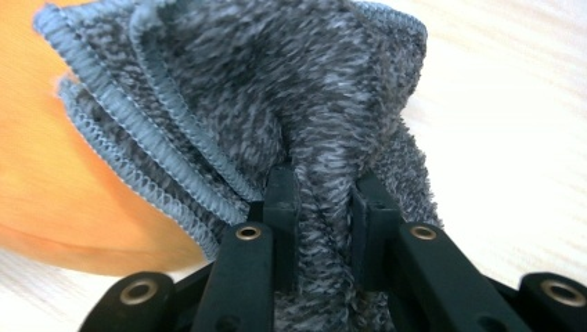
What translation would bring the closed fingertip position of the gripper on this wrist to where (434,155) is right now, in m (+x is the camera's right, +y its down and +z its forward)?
(0.077, -0.013, 0.070)

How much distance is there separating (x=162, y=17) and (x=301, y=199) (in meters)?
0.058

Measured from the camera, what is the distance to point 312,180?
0.086 m

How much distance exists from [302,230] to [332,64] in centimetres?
4.7

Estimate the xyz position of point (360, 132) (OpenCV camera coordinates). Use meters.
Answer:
(0.020, -0.010, 0.087)

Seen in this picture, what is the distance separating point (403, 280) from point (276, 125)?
5.3 cm

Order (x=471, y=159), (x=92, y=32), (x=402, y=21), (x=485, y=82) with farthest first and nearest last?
(x=485, y=82) > (x=471, y=159) > (x=402, y=21) > (x=92, y=32)

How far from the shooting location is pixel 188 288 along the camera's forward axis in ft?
0.212

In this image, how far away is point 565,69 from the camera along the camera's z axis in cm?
20.9

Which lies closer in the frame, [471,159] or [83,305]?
[83,305]

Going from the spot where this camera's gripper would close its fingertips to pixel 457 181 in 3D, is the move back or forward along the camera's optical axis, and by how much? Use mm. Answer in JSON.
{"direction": "forward", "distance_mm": 64}

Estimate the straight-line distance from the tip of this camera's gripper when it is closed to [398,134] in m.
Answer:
0.052

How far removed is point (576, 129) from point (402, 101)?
16.4 centimetres

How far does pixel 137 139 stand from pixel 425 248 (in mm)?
73

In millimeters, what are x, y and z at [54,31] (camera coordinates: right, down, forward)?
(-54, -30, 68)

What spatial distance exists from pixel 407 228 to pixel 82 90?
8.6 cm

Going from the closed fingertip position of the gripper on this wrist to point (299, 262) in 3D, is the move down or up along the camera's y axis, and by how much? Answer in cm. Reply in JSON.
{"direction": "down", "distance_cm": 2.0}

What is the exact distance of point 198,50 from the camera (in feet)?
0.252

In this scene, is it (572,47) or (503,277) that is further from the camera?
(572,47)

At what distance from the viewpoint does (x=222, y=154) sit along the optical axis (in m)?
0.085

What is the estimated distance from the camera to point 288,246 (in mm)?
74

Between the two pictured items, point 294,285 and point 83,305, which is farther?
point 83,305

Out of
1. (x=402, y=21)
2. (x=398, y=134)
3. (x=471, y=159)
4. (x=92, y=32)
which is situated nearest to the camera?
(x=92, y=32)

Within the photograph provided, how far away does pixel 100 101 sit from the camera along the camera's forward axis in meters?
0.072

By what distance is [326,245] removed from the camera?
0.083 meters

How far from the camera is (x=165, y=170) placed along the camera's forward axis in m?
0.080

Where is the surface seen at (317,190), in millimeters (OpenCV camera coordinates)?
(7, 7, 85)
